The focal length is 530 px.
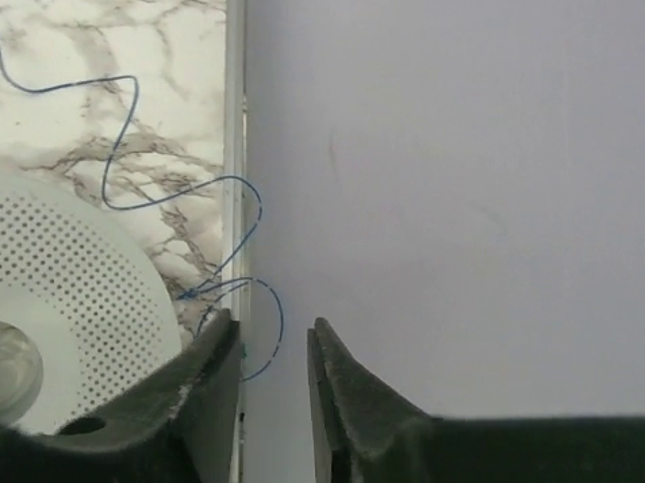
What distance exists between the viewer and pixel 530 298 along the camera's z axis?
0.420 metres

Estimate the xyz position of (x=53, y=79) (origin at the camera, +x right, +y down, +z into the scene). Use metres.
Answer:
(-0.172, -0.104, 0.332)

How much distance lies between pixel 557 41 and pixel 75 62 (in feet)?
1.213

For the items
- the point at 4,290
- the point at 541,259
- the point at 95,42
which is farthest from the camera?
the point at 541,259

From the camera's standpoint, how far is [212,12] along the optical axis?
0.399m

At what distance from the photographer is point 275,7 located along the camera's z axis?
415 mm

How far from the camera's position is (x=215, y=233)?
387mm

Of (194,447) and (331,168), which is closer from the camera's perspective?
(194,447)

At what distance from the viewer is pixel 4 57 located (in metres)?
0.317

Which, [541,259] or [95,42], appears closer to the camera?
[95,42]

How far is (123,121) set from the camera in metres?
0.355

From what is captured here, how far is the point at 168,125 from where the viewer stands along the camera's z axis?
1.223ft

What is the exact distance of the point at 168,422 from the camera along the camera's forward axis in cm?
7.7

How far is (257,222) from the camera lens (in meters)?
0.407

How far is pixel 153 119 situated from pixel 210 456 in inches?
11.93

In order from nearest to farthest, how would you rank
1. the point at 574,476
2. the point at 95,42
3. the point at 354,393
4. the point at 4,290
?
the point at 574,476 → the point at 354,393 → the point at 4,290 → the point at 95,42

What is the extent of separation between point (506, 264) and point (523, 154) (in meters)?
0.088

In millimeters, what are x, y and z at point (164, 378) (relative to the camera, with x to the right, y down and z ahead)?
(-30, 25, 97)

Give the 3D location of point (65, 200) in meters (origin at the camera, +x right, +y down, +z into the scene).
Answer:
(-0.133, -0.021, 0.269)

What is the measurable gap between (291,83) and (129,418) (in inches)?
14.02

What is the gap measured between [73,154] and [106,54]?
0.073 metres

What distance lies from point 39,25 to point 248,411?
30.4cm

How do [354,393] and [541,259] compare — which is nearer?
[354,393]
